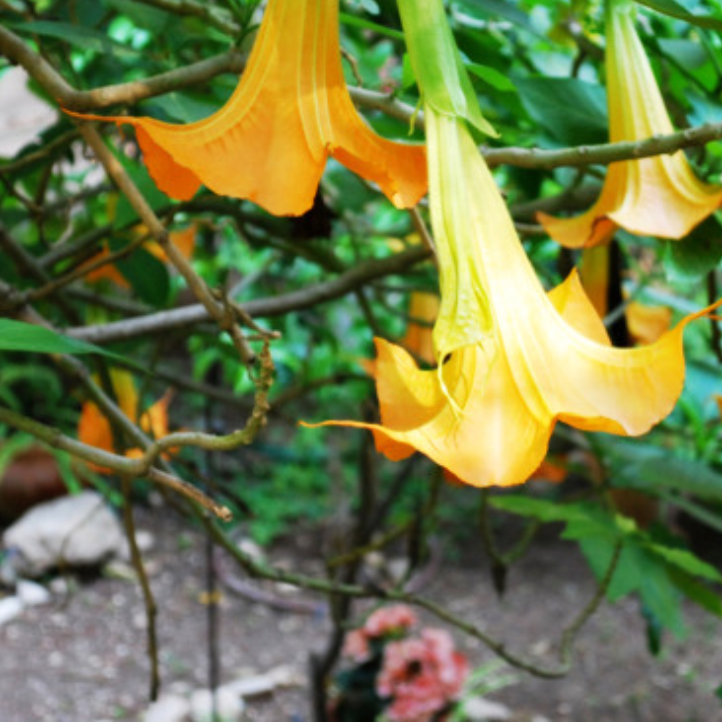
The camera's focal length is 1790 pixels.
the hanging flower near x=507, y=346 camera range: 789 millimeters
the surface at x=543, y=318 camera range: 807 millimeters
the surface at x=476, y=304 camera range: 785 millimeters
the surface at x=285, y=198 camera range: 808 millimeters
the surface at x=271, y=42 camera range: 832 millimeters
